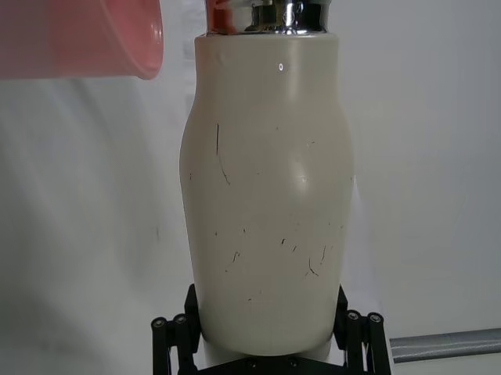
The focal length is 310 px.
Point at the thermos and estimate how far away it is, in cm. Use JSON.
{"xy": [266, 196], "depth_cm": 10.2}
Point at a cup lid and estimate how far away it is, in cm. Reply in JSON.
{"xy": [79, 40], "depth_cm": 7.9}
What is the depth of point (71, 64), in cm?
8.9
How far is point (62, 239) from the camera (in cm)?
18.2
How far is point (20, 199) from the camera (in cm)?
15.3
